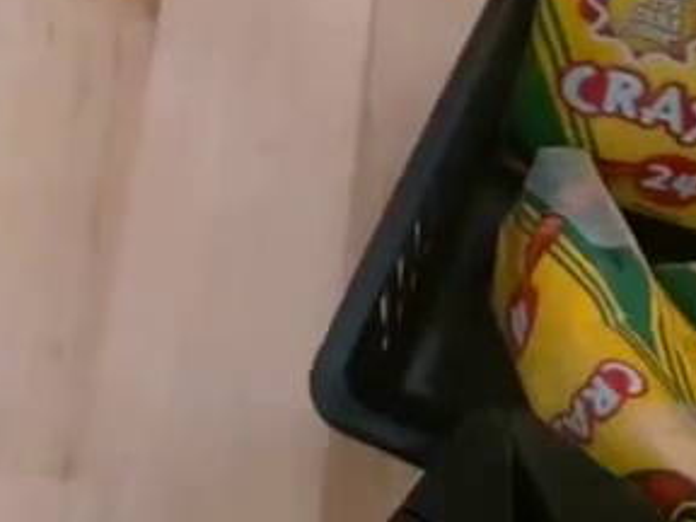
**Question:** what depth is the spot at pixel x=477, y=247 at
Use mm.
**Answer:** About 175 millimetres.

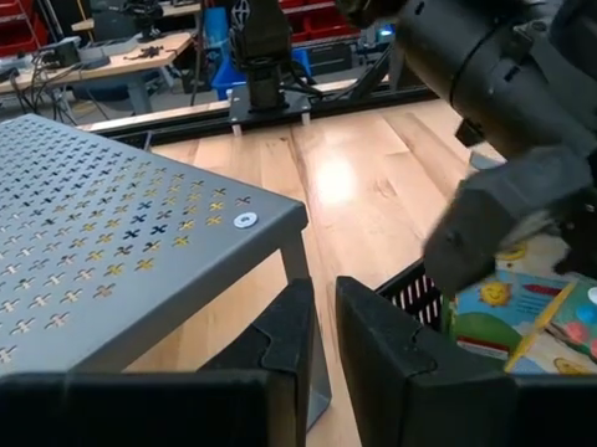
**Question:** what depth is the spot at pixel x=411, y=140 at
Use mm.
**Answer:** About 520 millimetres.

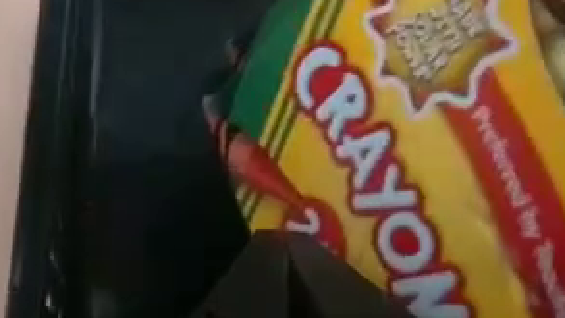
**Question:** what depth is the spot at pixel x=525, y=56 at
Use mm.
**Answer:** About 92 millimetres.

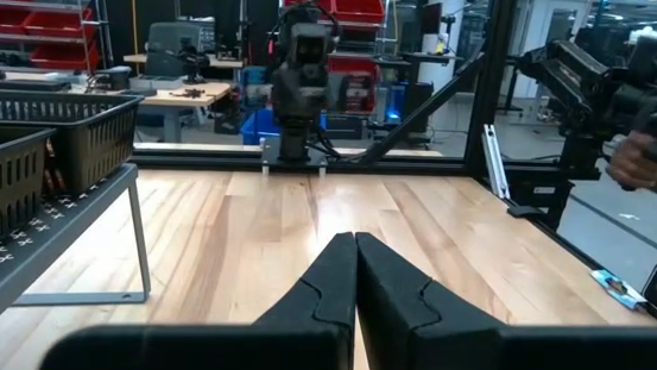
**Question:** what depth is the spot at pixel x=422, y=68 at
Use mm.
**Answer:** About 3828 millimetres.

